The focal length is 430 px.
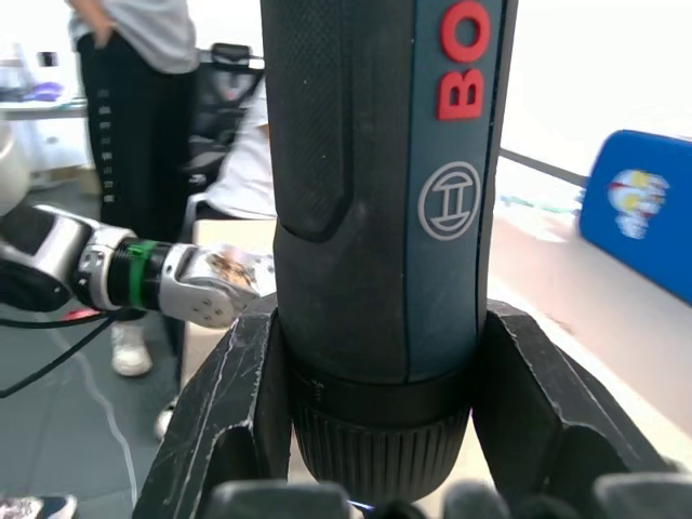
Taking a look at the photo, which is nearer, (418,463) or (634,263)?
(418,463)

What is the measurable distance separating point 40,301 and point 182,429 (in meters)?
0.295

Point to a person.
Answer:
(142, 65)

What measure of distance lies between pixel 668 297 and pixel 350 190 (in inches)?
25.80

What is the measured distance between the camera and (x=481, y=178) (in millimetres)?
60

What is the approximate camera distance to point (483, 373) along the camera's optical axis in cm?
7.7

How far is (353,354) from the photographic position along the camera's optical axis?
67mm

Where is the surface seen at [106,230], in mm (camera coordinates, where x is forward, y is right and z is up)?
(316, -181, 18)

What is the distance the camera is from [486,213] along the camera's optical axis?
0.207 feet

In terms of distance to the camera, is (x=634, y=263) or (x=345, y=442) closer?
(x=345, y=442)

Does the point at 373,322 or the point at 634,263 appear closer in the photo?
the point at 373,322

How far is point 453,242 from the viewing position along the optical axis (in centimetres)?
6.1

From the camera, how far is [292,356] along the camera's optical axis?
0.244ft

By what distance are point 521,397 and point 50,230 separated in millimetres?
324

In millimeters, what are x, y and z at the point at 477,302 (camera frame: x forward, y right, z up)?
(69, 21, -8)

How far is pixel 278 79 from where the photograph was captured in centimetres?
6.0

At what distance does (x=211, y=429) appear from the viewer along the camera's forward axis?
0.056m

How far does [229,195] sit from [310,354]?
4.026ft
